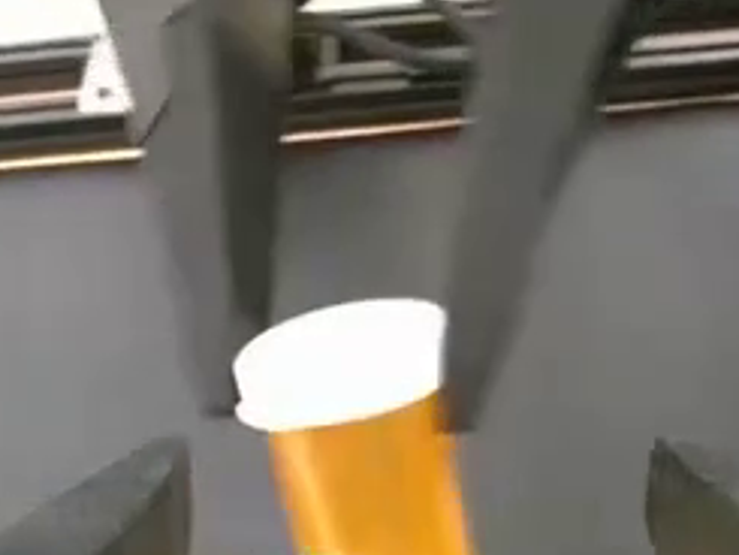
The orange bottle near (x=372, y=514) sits 13cm from the camera.
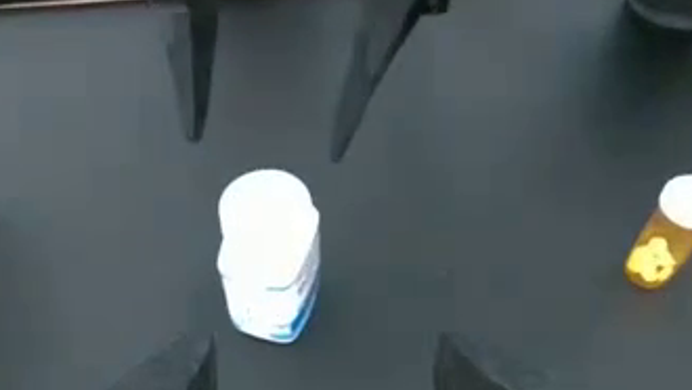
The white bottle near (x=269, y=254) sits 30cm from the camera.
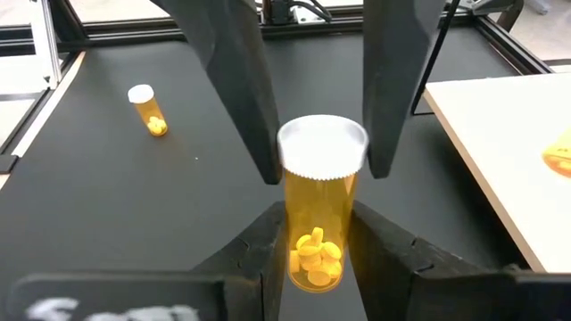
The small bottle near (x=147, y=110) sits 34cm from the camera.
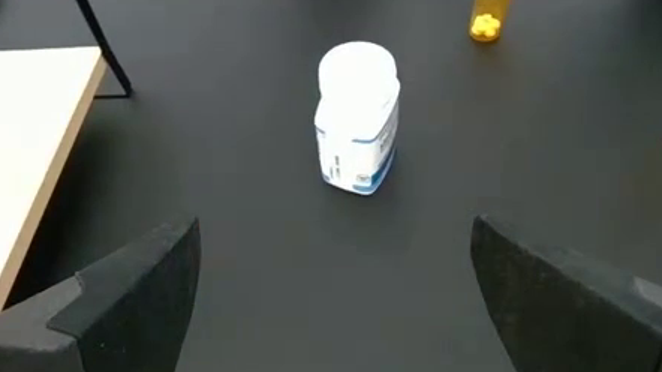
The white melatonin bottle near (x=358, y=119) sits 25cm from the camera.
